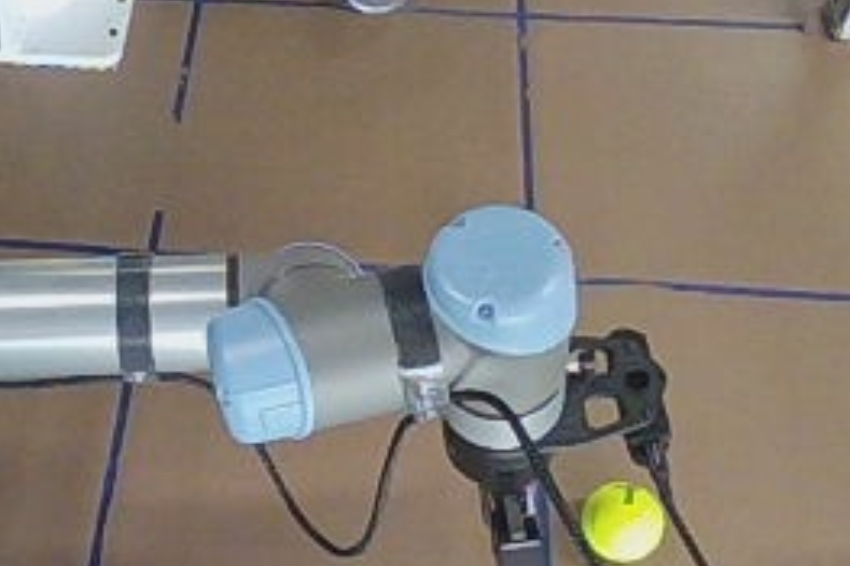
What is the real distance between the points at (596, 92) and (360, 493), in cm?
59.0
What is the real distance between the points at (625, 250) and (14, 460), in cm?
65.7
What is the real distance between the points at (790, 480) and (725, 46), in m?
0.578
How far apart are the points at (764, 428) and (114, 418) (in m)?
0.619
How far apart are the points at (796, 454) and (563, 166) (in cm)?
39.6
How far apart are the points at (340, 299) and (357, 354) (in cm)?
3.2
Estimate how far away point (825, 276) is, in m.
1.237
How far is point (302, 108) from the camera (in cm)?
137.3
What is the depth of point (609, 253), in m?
1.253
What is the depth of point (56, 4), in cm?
143.6
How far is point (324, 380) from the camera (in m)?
0.609
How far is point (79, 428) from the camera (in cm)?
113.5
